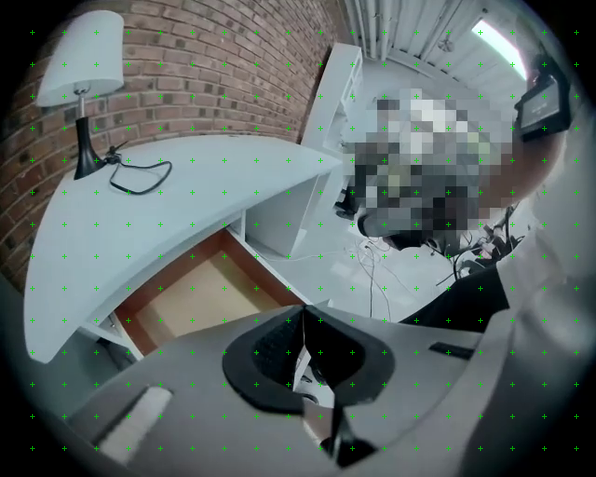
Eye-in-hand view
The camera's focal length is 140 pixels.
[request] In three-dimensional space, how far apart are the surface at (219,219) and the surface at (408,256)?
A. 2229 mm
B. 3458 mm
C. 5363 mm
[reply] A
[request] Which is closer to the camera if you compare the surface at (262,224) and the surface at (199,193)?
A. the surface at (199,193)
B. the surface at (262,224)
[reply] A
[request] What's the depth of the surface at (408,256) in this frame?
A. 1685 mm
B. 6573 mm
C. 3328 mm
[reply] A
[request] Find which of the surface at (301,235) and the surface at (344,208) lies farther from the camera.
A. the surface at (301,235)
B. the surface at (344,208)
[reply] B
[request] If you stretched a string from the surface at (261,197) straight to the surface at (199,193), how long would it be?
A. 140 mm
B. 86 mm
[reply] B
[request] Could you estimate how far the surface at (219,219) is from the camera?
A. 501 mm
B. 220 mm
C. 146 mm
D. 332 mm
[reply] C
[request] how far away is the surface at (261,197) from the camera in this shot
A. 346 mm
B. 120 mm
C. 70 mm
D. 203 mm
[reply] D
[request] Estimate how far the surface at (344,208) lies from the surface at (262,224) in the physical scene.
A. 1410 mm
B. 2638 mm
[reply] A
